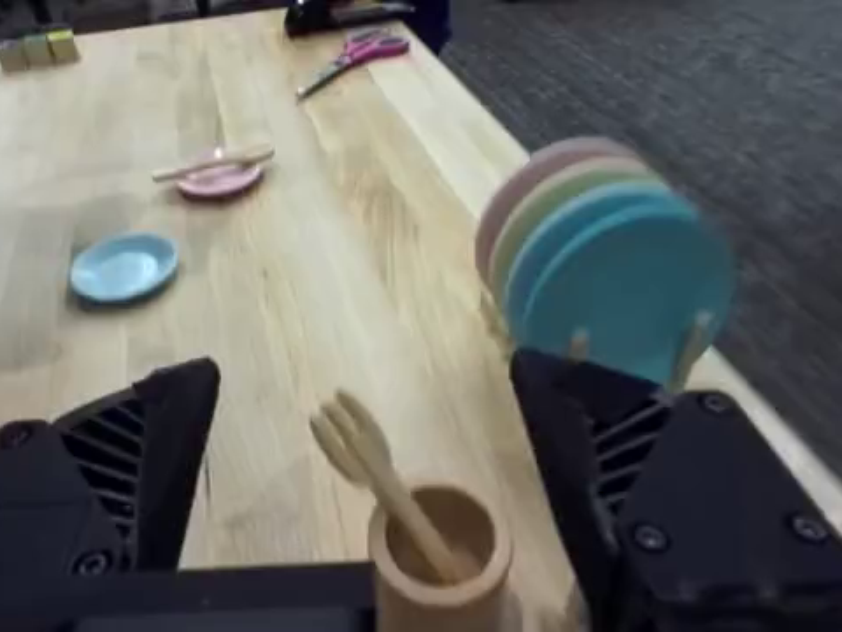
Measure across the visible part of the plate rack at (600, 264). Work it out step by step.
True span ~ 13.4 cm
Edge pixels: (479, 223), (734, 289)
Apparent span = sqrt((734 - 479)**2 + (289 - 223)**2) = 263 px
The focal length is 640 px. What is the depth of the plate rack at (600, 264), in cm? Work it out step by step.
Distance from the camera = focal length * true span / apparent span = 640 * 13.4 / 263 = 32.6 cm
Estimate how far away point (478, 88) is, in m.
2.737
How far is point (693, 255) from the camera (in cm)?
31.2
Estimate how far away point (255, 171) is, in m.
0.570
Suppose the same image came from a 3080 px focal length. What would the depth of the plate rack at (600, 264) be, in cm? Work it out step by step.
Distance from the camera = focal length * true span / apparent span = 3080 * 13.4 / 263 = 156.9 cm
